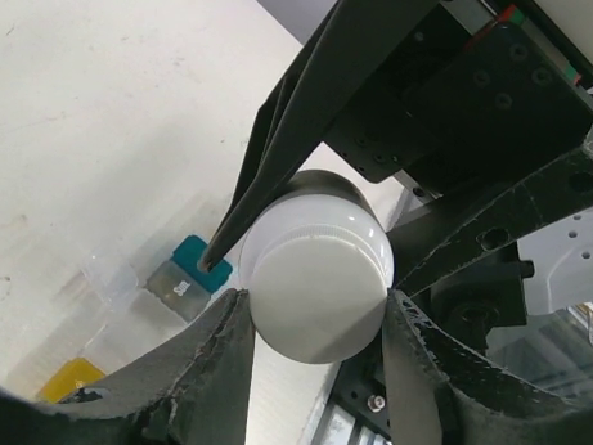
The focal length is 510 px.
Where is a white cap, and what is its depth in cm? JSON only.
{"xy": [317, 256], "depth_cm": 13.5}
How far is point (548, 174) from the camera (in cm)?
15.0
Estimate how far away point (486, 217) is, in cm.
16.5
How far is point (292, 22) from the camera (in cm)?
62.0
